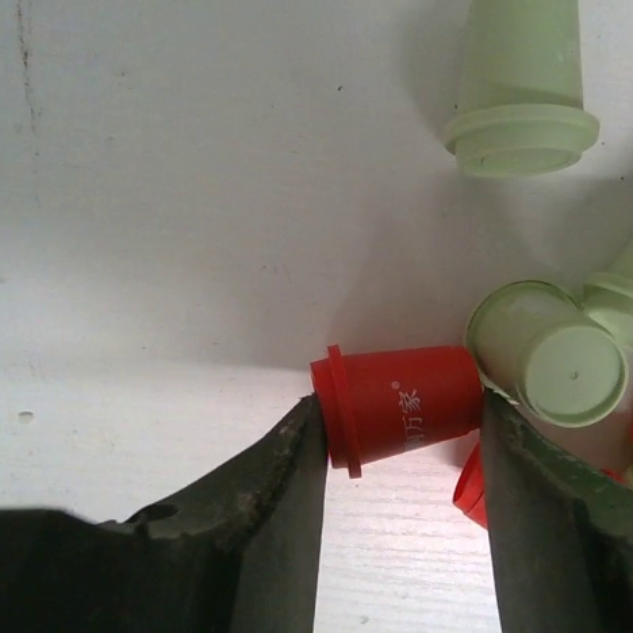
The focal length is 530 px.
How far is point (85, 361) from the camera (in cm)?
16.5
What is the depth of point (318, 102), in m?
0.145
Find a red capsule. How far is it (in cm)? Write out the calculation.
Location: (403, 395)
Endpoints: (324, 416), (477, 380)
Apparent size = √((477 - 324)² + (416 - 380)²) = 157 px
Real size ≈ 4.1 cm
Distance from the camera = focal length × real size / apparent size = 530 × 4.1 / 157 = 13.8 cm
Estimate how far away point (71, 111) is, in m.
0.148
